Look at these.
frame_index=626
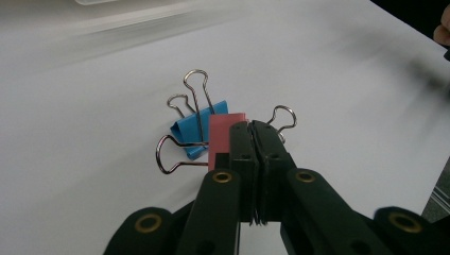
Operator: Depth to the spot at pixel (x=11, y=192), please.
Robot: 0.127 m
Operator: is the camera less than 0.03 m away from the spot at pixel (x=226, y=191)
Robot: no
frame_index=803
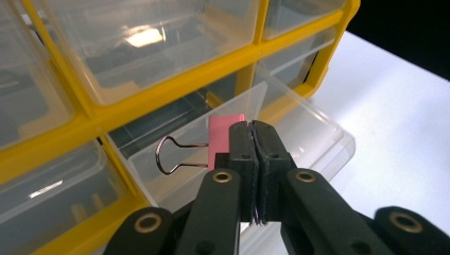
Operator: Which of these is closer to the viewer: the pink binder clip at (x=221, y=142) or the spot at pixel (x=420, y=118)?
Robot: the pink binder clip at (x=221, y=142)
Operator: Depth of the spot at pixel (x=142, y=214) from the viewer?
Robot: 0.060 m
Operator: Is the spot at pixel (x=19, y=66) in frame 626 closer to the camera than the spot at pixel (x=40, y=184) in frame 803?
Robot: no
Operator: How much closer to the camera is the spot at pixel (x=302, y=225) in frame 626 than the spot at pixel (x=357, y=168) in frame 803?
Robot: 0.192 m
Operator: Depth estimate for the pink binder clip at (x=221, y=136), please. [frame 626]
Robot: 0.103 m
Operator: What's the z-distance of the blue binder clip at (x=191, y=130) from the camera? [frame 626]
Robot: 0.160 m
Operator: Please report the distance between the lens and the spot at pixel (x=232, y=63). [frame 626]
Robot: 0.233 m
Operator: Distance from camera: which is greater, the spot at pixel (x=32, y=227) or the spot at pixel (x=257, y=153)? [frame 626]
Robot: the spot at pixel (x=32, y=227)
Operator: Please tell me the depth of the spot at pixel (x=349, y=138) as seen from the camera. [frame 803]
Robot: 0.279 m
